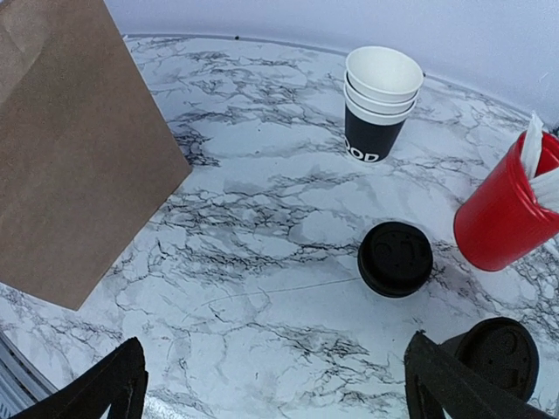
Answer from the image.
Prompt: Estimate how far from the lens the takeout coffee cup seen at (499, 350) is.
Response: roughly 16.7 cm

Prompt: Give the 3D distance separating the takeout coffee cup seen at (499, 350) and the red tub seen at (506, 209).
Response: roughly 13.7 cm

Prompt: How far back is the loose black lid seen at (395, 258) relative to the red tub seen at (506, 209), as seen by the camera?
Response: roughly 7.1 cm

